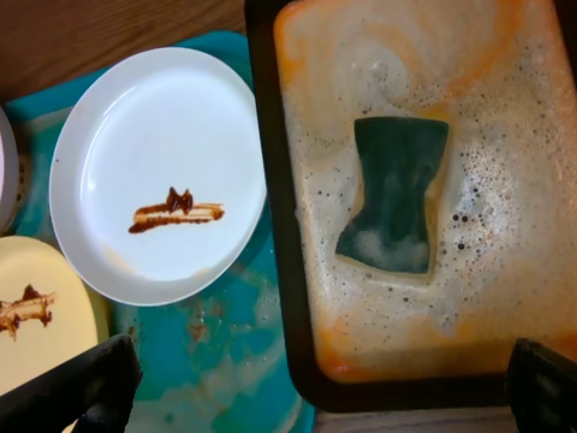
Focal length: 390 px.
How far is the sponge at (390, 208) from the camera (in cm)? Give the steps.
Real size ≈ 8.7 cm
Opposite edges: (381, 269), (404, 117)
Size in pixels = √((404 − 381)² + (269 − 117)²) = 154 px
Depth = focal length × real size / size in pixels = 390 × 8.7 / 154 = 22.0 cm
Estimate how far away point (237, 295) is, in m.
0.272
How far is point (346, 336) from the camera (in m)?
0.240
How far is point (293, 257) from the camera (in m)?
0.244
